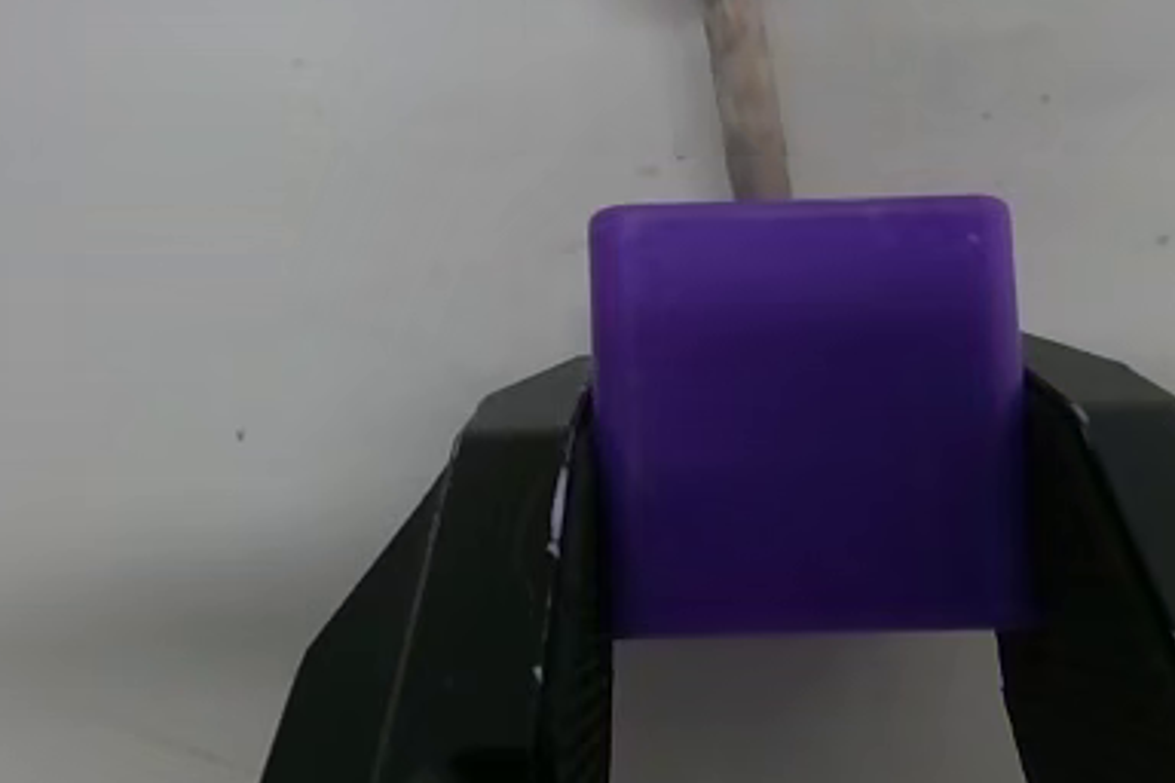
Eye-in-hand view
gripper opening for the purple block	2.8 cm
